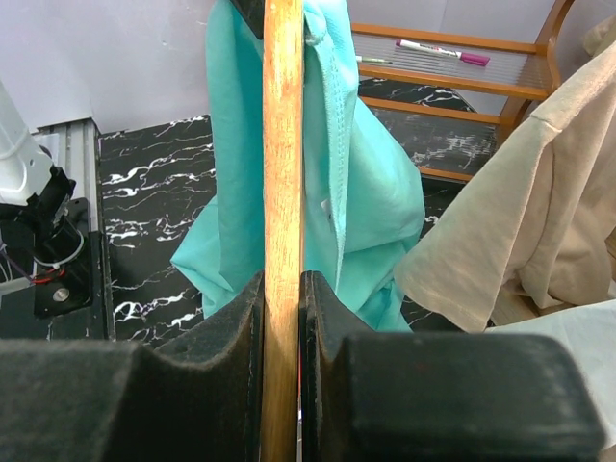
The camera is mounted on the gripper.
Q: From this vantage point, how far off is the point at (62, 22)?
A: 58.7cm
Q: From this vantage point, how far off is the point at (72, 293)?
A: 49.5cm
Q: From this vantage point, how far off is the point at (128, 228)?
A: 56.8cm
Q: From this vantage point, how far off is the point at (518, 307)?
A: 44.2cm
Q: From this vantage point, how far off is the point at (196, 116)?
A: 73.2cm
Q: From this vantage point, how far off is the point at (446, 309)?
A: 32.7cm
